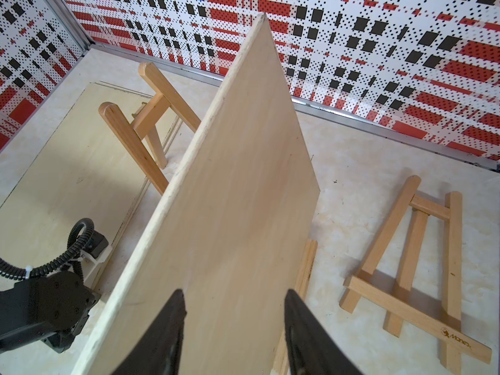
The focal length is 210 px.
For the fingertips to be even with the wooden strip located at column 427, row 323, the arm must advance thirteen centimetres.
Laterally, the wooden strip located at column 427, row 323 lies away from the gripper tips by twenty-nine centimetres right.
